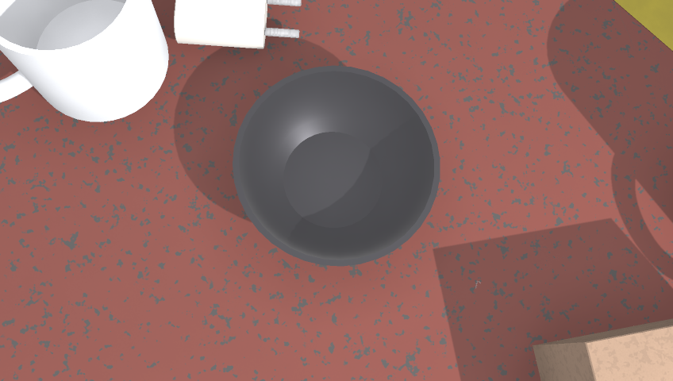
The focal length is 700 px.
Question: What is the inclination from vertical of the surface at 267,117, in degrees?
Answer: 25 deg.

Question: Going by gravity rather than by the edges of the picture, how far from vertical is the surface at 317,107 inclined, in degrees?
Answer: 39 deg.

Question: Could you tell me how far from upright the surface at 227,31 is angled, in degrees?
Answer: 43 deg.

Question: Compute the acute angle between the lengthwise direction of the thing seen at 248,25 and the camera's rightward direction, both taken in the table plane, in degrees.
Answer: 2 deg.

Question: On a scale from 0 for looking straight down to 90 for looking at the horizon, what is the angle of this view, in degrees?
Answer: 14 deg.

